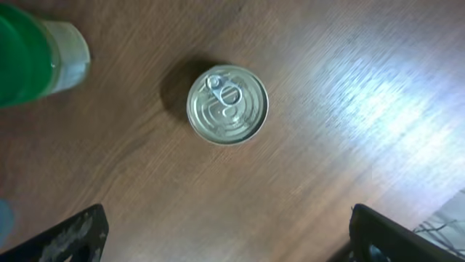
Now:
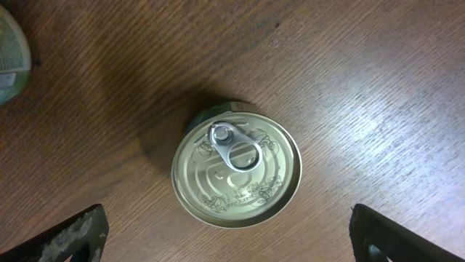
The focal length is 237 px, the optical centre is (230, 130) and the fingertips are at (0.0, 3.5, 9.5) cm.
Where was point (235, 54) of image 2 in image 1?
[216, 33]
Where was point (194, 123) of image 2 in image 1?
[197, 81]
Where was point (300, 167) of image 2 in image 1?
[266, 97]
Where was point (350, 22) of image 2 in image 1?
[287, 1]
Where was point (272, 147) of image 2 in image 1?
[247, 87]
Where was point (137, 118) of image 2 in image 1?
[159, 85]
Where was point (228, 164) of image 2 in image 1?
[221, 101]
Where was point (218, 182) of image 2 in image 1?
[217, 115]
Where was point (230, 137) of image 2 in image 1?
[220, 83]
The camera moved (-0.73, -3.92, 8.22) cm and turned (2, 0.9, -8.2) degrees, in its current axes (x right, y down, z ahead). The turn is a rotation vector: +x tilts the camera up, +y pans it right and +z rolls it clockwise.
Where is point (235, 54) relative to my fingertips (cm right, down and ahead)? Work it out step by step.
Match in image 1: (216, 33)
Lens distortion: small
Corrected for the turn = (216, 33) rotated by (-2, -0.9, 8.2) degrees = (226, 41)
Disparity in y = 41 − 54 = -13 px
Pixels from centre = 41 − 130 = -89 px
Depth = (focal length × move down − pixels from centre × move ahead) / disparity = (237 × (-3.92) − (-89) × 8.22) / (-13) = (-929.04 − (-731.58)) / (-13) = -197.46 / (-13) = 15.2 cm
Right of the camera = (x − centre x) × depth / focal length = (235 − 230) × 15.2 / 237 = 0.3 cm
Down from the camera = (y − centre y) × depth / focal length = (54 − 130) × 15.2 / 237 = -4.9 cm
Offset = (right, down, depth) − fingertips = (0.3, -4.9, 15.2) − (0.0, 3.5, 9.5) = (0.3, -8.4, 5.7) cm
Would the fingertips close on that exact spot? no
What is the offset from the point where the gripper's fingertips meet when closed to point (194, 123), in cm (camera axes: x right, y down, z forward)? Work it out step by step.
Match in image 1: (197, 81)
Lens distortion: small
Corrected for the turn = (197, 81) rotated by (-2, -0.9, 8.2) degrees = (200, 85)
Disparity in y = 85 − 123 = -38 px
Pixels from centre = 85 − 130 = -45 px
Depth = (focal length × move down − pixels from centre × move ahead) / disparity = (237 × (-3.92) − (-45) × 8.22) / (-38) = (-929.04 − (-369.9)) / (-38) = -559.14 / (-38) = 14.7 cm
Right of the camera = (x − centre x) × depth / focal length = (194 − 230) × 14.7 / 237 = -2.2 cm
Down from the camera = (y − centre y) × depth / focal length = (123 − 130) × 14.7 / 237 = -0.4 cm
Offset = (right, down, depth) − fingertips = (-2.2, -0.4, 14.7) − (0.0, 3.5, 9.5) = (-2.2, -3.9, 5.2) cm
Would the fingertips close on that exact spot? no
